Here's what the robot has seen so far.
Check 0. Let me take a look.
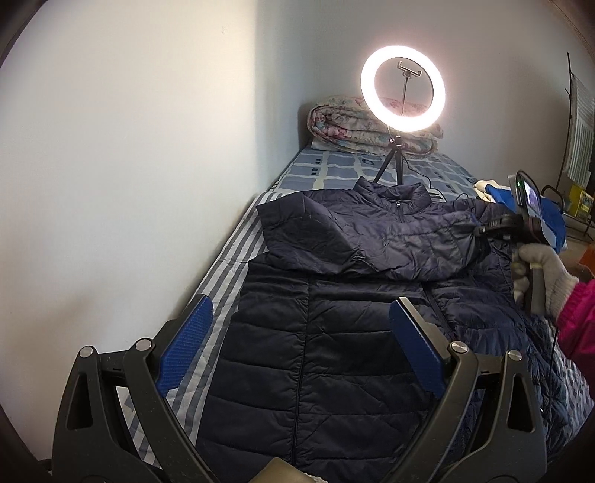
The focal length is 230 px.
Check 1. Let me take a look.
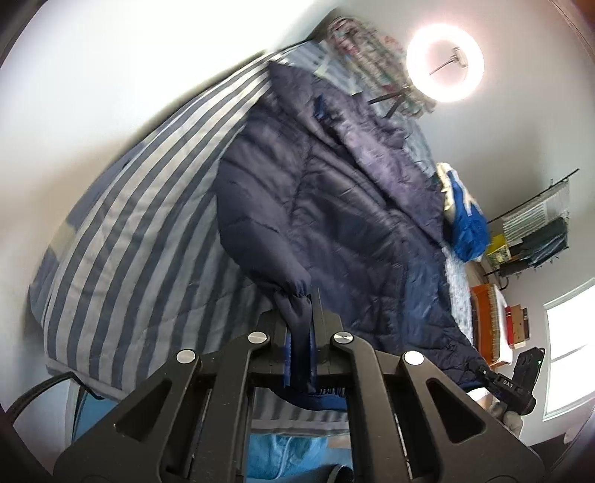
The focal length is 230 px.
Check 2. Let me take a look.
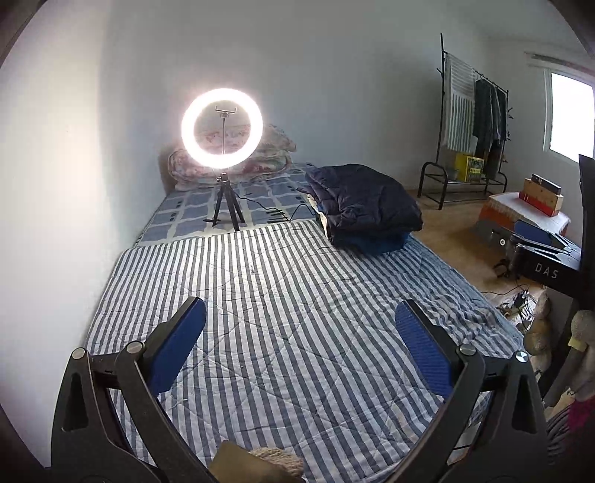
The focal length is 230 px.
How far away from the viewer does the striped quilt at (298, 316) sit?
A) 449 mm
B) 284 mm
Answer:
A)
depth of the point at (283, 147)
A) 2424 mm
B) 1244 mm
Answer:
B)
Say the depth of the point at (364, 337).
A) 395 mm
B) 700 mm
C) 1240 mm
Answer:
A)
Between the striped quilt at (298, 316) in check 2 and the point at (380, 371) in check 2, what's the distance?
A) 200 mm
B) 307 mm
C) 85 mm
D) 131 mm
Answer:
A)
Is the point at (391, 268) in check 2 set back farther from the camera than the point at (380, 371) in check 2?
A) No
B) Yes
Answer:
B)
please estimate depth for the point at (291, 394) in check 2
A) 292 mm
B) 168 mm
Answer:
A)
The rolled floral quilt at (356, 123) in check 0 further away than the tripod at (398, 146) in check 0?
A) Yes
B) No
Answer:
A)
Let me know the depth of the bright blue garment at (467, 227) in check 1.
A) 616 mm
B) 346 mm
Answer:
A)
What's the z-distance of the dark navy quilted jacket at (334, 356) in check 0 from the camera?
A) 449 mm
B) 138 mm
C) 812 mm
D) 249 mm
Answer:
D)
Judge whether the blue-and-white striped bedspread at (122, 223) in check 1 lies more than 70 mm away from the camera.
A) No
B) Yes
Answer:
B)
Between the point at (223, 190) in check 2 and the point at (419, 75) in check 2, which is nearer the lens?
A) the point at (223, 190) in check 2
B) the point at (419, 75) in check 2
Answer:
A)
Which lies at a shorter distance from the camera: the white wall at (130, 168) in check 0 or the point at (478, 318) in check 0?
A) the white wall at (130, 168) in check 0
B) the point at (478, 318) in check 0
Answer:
A)
